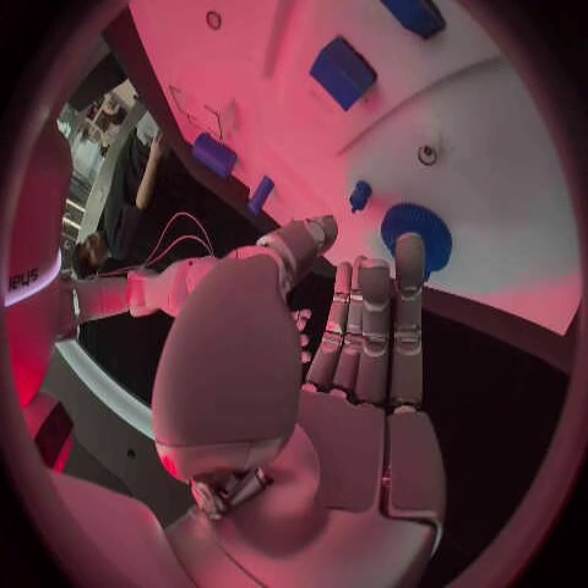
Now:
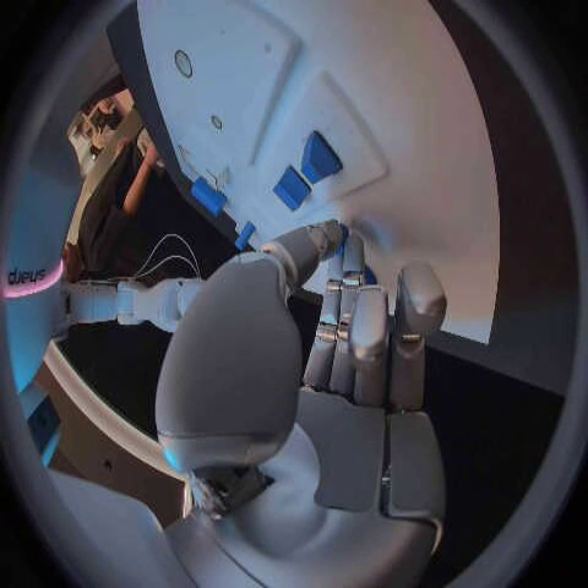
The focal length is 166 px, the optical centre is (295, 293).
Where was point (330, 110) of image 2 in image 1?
out of view
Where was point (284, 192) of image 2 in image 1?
[335, 76]
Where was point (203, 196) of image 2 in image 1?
[207, 155]
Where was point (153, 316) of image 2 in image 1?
[164, 303]
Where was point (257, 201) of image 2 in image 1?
[276, 141]
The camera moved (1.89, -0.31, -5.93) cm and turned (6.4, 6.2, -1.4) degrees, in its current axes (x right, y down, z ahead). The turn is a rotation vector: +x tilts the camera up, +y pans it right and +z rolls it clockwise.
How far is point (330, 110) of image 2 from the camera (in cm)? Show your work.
Same point in image 1: out of view, so can't triangulate
Estimated depth: about 6.1 cm
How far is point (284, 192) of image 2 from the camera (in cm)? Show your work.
Same point in image 1: (335, 76)
Lens distortion: too large to triangulate
Estimated depth: about 10.8 cm
